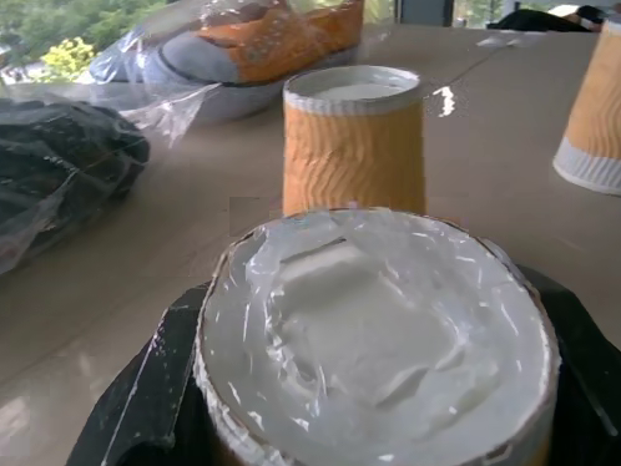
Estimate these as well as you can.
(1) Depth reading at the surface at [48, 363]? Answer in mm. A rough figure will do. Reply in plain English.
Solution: Depth: 196 millimetres.
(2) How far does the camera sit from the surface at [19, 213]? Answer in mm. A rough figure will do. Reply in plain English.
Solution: 227 millimetres, roughly.
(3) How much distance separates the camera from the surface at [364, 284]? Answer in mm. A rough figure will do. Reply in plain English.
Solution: The surface at [364, 284] sits about 73 millimetres away.
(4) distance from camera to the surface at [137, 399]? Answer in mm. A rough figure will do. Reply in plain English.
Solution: Roughly 61 millimetres.
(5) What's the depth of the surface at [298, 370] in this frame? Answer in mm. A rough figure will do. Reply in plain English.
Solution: I'd say 62 millimetres.
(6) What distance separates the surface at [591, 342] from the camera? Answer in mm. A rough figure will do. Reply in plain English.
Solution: The depth is 66 millimetres.
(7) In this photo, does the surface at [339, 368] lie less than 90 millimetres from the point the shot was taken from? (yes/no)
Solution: Yes.
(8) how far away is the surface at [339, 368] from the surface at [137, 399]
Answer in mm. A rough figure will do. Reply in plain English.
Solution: Estimated: 26 millimetres.
